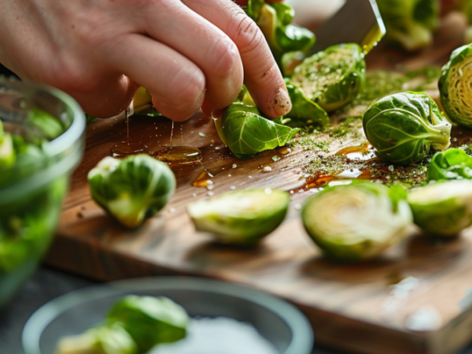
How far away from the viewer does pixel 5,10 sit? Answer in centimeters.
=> 46.6 centimetres
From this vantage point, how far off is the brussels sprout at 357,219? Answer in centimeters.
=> 41.3 centimetres
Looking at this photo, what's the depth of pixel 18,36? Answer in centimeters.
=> 46.3 centimetres
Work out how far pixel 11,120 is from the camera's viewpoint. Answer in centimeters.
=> 42.8 centimetres
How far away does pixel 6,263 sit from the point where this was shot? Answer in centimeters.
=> 37.7 centimetres
